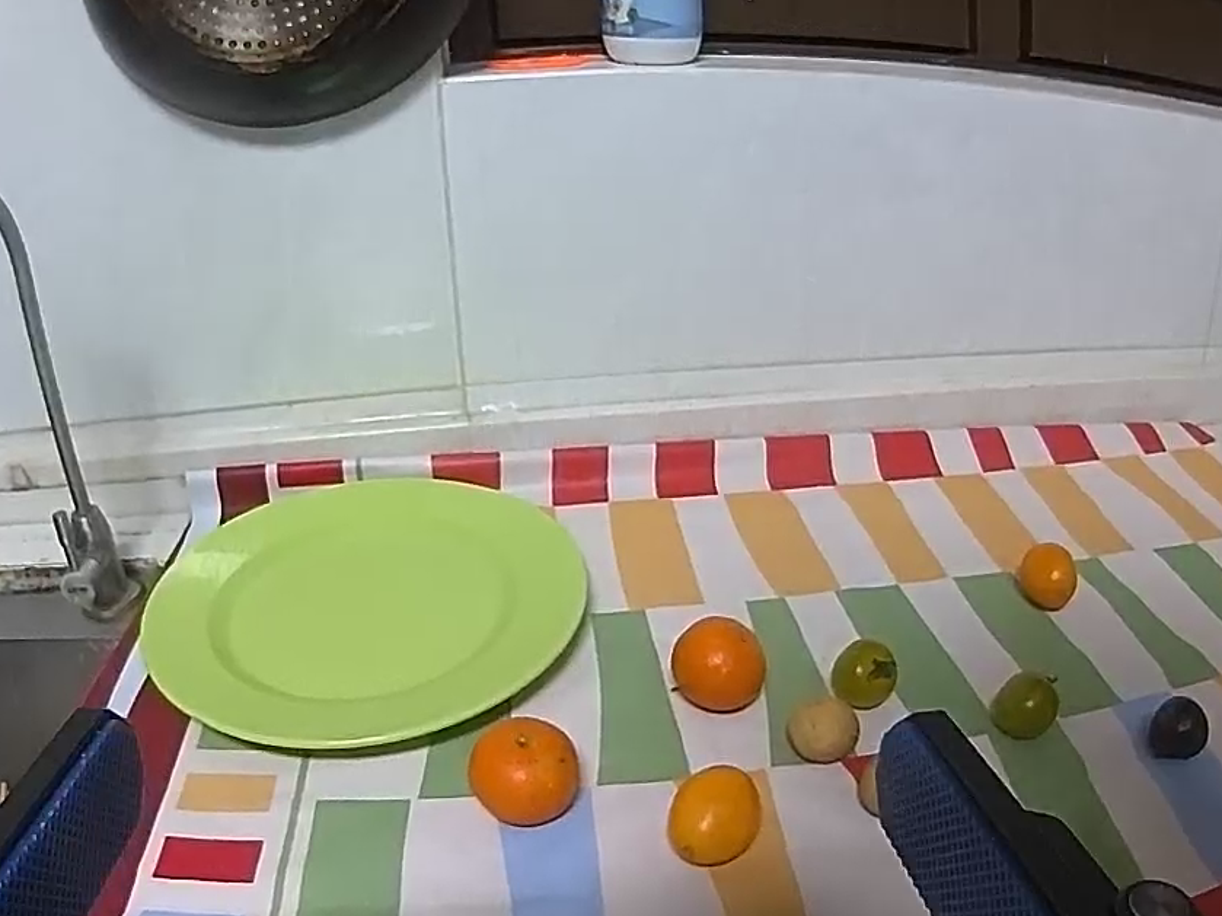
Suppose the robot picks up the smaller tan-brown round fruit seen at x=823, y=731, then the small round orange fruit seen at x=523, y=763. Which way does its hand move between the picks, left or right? left
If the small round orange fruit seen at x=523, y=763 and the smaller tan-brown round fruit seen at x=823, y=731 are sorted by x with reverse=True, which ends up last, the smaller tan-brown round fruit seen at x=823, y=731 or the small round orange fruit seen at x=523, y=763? the small round orange fruit
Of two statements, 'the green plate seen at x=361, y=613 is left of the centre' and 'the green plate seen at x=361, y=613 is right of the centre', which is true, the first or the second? the first
